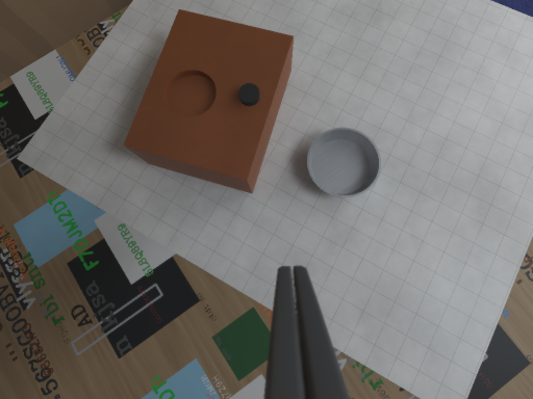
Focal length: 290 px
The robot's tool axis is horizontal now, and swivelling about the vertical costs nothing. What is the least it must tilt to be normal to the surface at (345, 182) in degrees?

90

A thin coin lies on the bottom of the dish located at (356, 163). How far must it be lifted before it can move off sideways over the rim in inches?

0.6

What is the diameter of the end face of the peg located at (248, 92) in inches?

0.8

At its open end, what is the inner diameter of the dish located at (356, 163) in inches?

2.8

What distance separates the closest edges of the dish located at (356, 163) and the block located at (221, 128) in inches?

1.8

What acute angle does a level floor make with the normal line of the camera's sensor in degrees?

79

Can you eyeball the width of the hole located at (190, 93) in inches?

2.0

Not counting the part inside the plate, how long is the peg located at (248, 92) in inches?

0.3

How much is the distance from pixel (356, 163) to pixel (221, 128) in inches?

5.8

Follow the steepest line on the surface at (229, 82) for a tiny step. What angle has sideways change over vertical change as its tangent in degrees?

90

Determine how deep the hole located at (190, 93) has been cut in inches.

0.3

